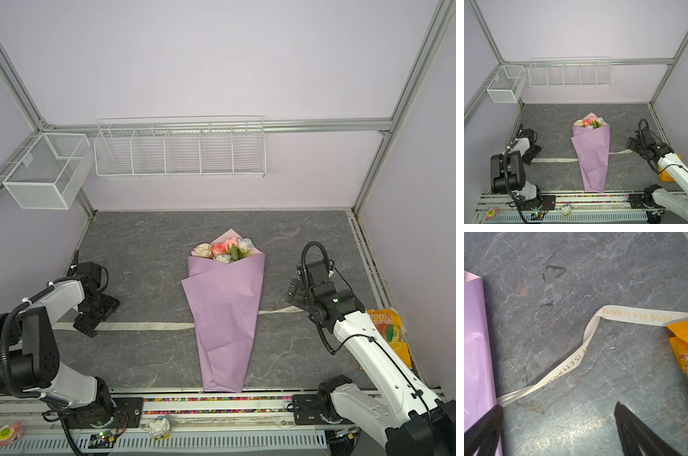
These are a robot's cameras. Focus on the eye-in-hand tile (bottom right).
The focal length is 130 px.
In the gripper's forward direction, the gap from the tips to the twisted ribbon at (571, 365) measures 4.4 inches.
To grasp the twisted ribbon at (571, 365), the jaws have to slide right.
